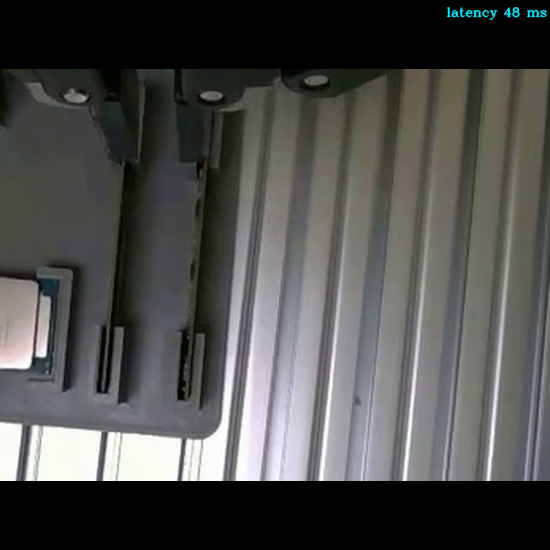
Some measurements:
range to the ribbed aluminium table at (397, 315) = 12.4 inches
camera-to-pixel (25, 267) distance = 11.7 inches
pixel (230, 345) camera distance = 12.1 inches
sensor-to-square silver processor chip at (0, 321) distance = 11.0 inches
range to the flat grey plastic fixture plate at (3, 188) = 11.8 inches
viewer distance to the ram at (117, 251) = 11.7 inches
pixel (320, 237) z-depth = 12.4 inches
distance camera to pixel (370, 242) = 12.5 inches
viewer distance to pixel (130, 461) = 11.7 inches
